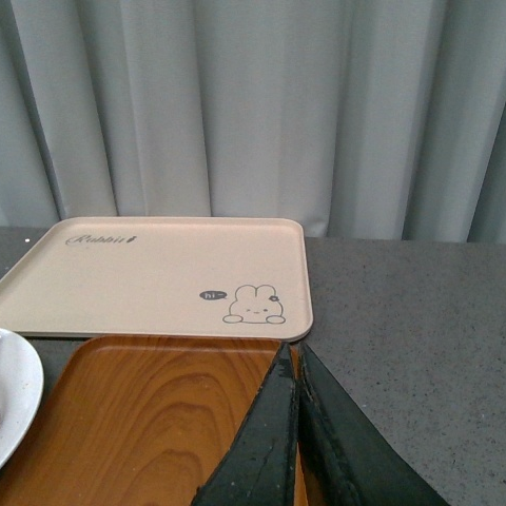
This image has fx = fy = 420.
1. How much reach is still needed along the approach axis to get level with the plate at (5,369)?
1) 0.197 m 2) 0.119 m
1
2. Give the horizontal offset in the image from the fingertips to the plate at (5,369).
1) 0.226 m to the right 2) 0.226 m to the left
2
